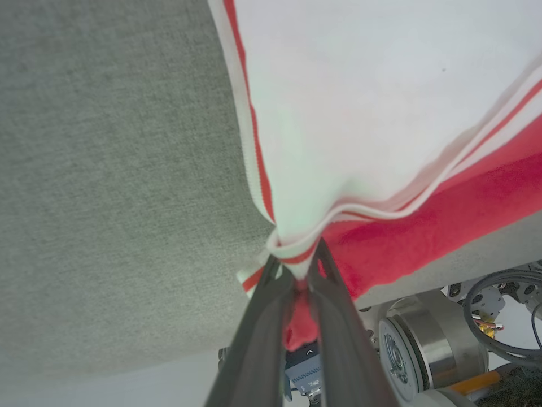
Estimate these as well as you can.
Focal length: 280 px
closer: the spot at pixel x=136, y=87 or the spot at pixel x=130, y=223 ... the spot at pixel x=136, y=87
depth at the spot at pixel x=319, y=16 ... 91 mm
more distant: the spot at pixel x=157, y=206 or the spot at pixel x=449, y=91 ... the spot at pixel x=157, y=206
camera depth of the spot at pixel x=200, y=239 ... 142 mm
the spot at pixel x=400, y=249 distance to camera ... 127 mm
